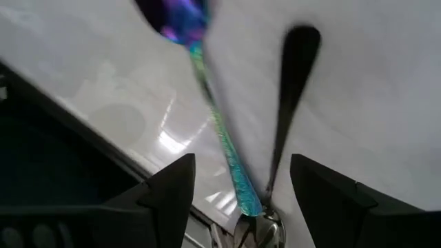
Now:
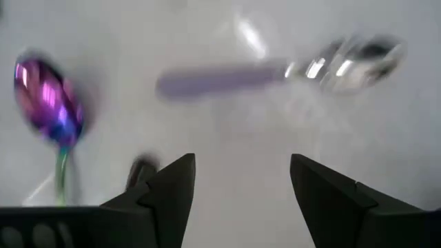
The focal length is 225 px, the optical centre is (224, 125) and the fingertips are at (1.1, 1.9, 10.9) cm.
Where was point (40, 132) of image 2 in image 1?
[163, 34]
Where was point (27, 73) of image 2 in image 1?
out of view
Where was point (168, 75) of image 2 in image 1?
out of view
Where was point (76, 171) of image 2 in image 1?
[215, 66]
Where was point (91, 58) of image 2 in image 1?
out of view
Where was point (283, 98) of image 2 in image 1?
out of view
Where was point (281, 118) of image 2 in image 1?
out of view
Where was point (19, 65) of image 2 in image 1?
out of view
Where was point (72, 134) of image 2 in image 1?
[199, 22]
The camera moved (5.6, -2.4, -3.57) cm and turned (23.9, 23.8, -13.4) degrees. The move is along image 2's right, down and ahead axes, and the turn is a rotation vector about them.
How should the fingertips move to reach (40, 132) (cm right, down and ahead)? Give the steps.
Same point in image 1: (163, 34)
Lens distortion: too large to triangulate
Estimated depth: about 15.4 cm
Right of the camera: about -12.8 cm
Down from the camera: about 0.5 cm
Offset = (right, down, depth) - fingertips = (-12.8, 0.5, 15.4) - (1.1, 1.9, 10.9) = (-13.9, -1.4, 4.5) cm
Would the fingertips close on that exact spot? no
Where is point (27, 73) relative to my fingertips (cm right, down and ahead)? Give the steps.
Same point in image 1: out of view, so can't triangulate
Estimated depth: about 13.7 cm
Right of the camera: about -12.2 cm
Down from the camera: about -3.2 cm
Offset = (right, down, depth) - fingertips = (-12.2, -3.2, 13.7) - (1.1, 1.9, 10.9) = (-13.3, -5.1, 2.8) cm
Would the fingertips close on that exact spot? no
